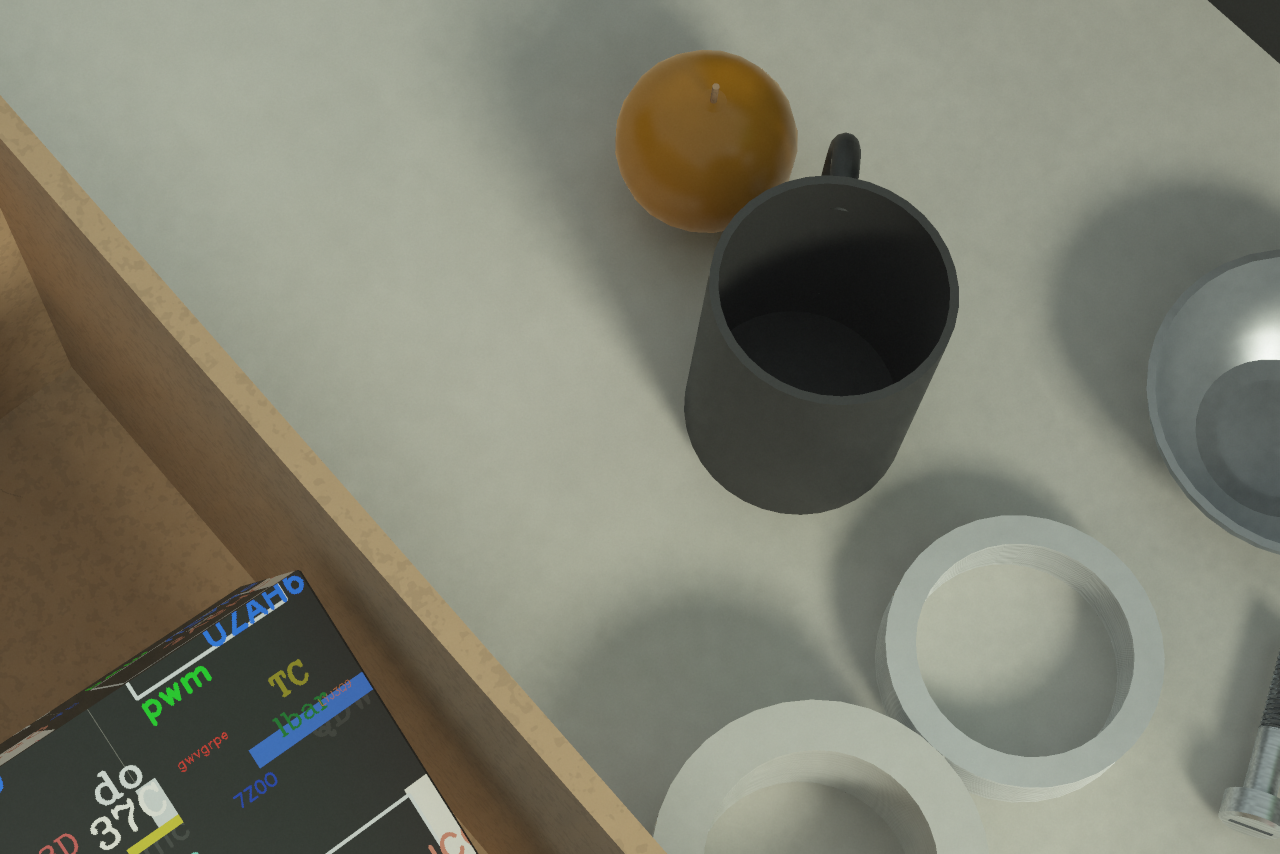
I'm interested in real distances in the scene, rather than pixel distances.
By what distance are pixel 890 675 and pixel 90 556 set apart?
282 mm

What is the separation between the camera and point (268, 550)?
0.733m

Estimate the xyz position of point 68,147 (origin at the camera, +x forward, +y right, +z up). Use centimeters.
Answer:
(87.2, -21.5, 10.5)

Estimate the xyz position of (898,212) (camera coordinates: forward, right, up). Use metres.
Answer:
(0.766, 0.085, 0.071)

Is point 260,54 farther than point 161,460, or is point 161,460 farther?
point 260,54

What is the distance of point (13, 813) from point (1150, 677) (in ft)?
1.300

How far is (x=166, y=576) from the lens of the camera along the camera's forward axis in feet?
2.663

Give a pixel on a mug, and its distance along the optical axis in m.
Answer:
(822, 327), 0.859 m

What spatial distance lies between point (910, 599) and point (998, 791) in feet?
0.235

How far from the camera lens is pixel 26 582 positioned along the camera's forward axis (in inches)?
31.81

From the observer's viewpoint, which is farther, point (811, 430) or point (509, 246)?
point (509, 246)

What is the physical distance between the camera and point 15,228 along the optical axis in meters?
0.720

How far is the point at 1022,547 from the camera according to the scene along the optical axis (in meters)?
0.816

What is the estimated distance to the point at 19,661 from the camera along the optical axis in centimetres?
79.8

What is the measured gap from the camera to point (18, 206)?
684 mm

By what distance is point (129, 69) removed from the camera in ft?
2.905

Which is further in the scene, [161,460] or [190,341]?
[161,460]

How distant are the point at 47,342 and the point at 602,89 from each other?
0.765 feet
